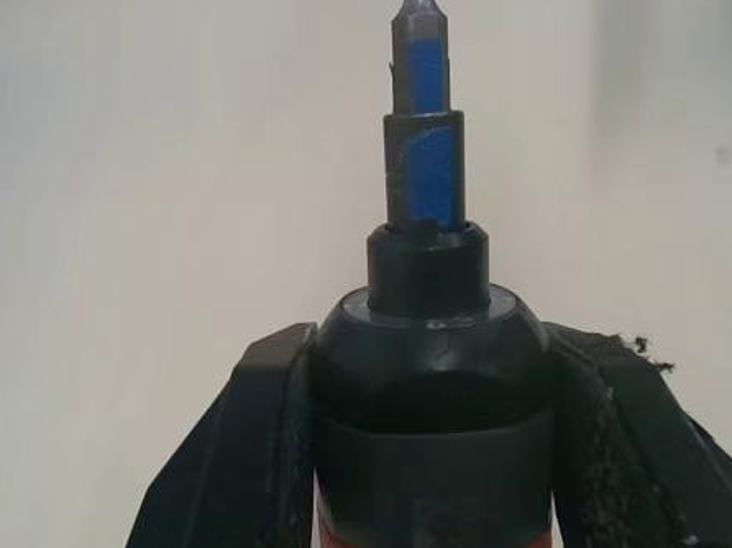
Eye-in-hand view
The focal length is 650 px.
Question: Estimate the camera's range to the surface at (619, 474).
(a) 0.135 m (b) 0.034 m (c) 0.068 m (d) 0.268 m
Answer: (c)

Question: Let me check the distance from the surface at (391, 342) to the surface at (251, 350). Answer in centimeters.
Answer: 2.0 cm

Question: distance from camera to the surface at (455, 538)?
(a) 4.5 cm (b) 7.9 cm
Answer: (b)

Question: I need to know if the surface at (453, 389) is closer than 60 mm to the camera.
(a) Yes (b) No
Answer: (b)

